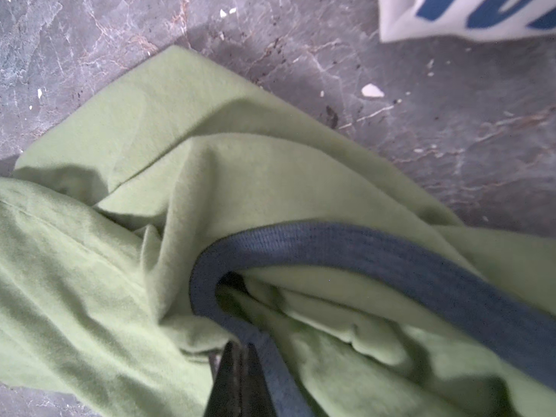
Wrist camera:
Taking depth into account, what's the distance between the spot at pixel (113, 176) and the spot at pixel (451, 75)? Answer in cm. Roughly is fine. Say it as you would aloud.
Seventeen centimetres
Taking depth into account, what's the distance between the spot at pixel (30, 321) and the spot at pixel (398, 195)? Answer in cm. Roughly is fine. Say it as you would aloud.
Twenty-three centimetres
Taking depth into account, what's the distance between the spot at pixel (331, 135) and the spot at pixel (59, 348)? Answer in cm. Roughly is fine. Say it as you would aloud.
Twenty centimetres
